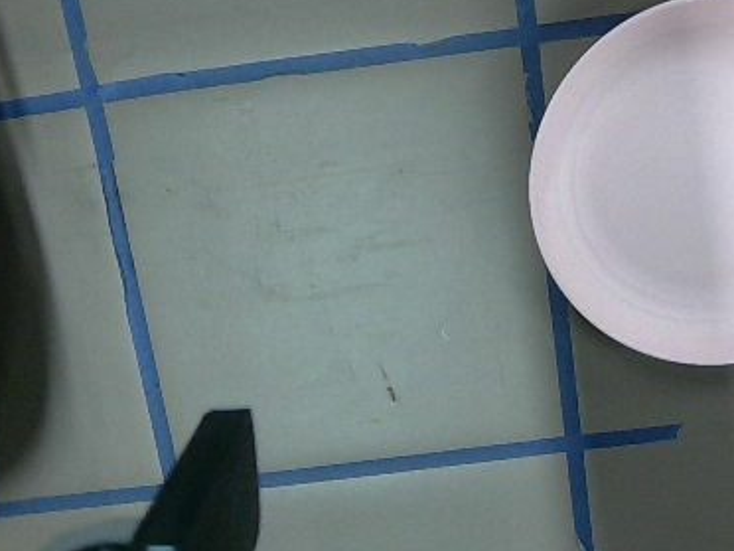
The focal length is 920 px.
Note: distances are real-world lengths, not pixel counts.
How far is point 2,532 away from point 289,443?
0.612ft

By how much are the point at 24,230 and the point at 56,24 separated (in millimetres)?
117

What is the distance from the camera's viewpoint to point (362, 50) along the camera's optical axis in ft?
1.61

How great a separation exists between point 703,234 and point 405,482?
0.747ft

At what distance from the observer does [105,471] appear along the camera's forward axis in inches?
22.86

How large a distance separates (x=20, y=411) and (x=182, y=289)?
12.6cm

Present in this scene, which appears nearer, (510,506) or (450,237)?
(450,237)

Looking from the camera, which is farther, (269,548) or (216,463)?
(269,548)

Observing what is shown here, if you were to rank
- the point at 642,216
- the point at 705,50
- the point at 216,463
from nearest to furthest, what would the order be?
the point at 216,463 → the point at 705,50 → the point at 642,216

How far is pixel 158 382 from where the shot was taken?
1.838 feet

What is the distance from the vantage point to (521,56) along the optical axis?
1.586 feet

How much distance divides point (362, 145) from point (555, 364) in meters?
0.17

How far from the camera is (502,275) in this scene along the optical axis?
1.703ft

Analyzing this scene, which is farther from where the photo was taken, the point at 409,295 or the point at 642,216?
the point at 409,295

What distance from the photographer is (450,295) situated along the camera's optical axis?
0.53 metres

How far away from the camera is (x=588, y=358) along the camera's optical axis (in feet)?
1.73

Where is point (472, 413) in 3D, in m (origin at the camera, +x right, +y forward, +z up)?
(0.062, 0.545, -0.081)

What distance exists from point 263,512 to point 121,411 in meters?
0.10

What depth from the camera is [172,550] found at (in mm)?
115

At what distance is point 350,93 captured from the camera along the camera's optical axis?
50.0 centimetres

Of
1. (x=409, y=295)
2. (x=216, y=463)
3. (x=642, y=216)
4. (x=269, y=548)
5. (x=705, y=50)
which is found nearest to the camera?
(x=216, y=463)

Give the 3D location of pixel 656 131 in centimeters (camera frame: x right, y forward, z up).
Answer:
(15.6, 48.2, 7.7)

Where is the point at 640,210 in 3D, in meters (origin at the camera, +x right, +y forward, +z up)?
(0.150, 0.495, 0.035)
